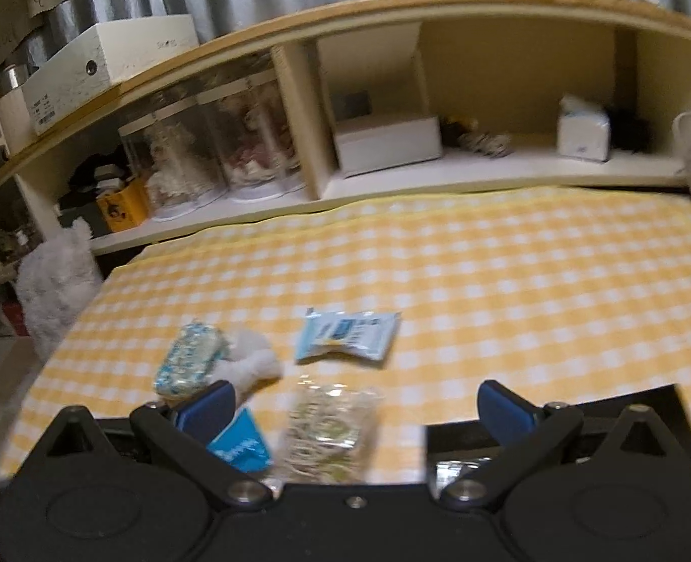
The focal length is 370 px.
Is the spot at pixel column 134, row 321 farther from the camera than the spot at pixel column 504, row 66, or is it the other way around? spot at pixel column 504, row 66
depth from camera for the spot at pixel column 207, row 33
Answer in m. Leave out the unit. 0.692
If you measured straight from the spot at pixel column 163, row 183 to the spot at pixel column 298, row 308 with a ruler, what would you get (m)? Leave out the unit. 0.441
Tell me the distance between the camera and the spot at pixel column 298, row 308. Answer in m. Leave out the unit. 0.433
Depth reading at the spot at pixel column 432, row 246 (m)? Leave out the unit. 0.462
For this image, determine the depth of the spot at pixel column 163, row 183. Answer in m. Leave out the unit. 0.659
